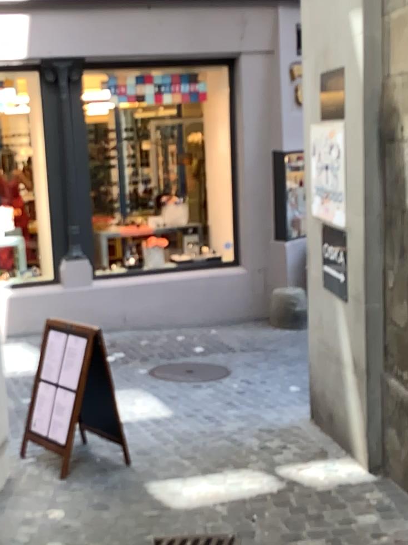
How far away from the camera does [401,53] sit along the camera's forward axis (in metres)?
4.03

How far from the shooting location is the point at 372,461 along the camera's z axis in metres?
4.70

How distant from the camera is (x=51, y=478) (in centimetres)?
480

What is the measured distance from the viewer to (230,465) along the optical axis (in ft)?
16.4

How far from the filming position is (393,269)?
4301 millimetres

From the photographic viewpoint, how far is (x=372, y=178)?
452cm

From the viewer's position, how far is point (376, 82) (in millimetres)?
4384

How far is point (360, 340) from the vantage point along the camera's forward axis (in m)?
4.74
